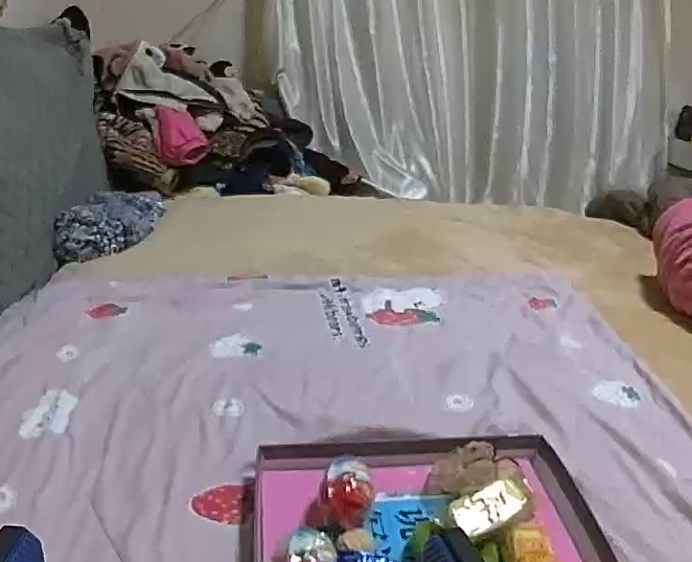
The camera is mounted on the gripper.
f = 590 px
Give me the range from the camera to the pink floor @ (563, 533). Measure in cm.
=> 49.1
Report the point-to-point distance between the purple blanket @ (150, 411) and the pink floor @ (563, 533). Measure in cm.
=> 46.1
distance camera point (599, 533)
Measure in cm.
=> 46.1
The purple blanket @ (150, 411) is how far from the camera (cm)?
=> 63.3
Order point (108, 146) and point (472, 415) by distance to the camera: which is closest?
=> point (472, 415)
